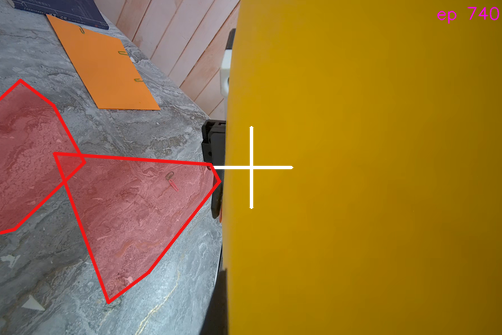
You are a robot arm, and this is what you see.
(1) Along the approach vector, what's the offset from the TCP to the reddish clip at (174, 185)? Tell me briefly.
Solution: Close to 25.6 cm.
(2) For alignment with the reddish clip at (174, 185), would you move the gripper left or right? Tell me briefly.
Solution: From what I can see, left.
